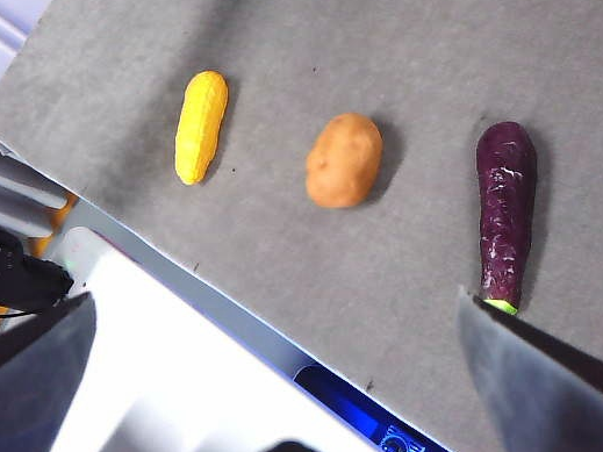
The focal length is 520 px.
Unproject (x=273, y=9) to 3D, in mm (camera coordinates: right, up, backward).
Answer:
(-33, 258, -615)

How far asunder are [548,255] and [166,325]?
363mm

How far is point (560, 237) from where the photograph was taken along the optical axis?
41.0 centimetres

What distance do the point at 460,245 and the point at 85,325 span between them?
368mm

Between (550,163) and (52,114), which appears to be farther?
(52,114)

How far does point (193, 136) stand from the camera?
0.56 meters

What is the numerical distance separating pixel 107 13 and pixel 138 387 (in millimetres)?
542

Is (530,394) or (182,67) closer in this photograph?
(530,394)

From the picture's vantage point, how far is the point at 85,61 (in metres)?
0.74

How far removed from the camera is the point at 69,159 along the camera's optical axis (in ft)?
2.26

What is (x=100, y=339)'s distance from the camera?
573 mm

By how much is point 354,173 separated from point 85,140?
1.369 feet

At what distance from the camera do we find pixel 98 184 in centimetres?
65.1

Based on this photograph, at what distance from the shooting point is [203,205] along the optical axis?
22.36 inches

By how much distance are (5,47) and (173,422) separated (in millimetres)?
1305

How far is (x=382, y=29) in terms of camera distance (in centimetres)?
53.8

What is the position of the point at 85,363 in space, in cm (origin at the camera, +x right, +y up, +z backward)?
(-4.9, -3.1, -11.9)

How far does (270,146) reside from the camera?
1.819ft

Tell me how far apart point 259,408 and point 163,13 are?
53.0 centimetres

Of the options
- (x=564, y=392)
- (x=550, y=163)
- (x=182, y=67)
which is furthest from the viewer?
(x=182, y=67)

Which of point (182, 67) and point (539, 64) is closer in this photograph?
point (539, 64)

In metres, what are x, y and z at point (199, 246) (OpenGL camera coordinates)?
(-0.109, -0.022, -0.553)

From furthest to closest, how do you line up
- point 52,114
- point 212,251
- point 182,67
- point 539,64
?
point 52,114 > point 182,67 > point 212,251 > point 539,64
